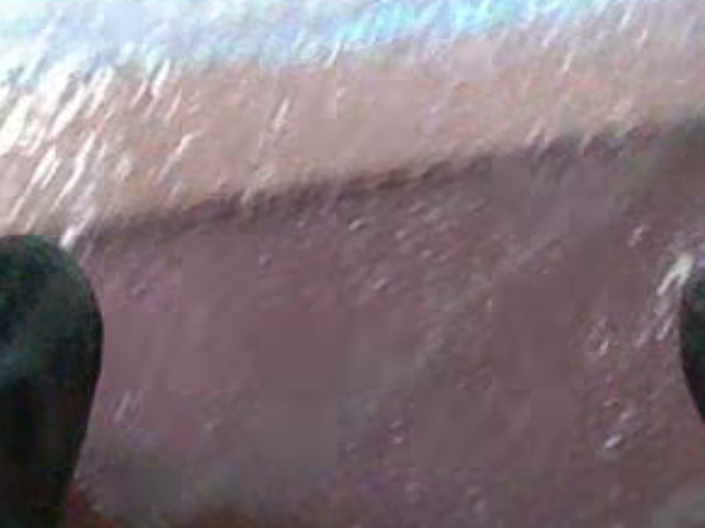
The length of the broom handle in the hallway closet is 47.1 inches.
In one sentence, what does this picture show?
It shows a blurry close-up of a pinkish-brown surface crossed by a dark slanting line, with my dark gripper fingers at the sides.
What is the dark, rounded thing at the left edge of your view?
One of my gripper's fingers
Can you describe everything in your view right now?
A blurry, mauve-brown surface fills most of the view, with a dark slanting line separating it from a lighter, pinkish-tan band above. The top is bright white and pale blue, and small pale streaks and specks are scattered across the picture. Dark, rounded gripper fingertips show at the left and right edges.
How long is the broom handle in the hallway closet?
The broom handle in the hallway closet is 47.1 inches long.
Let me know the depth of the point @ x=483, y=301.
roughly 0.470 metres
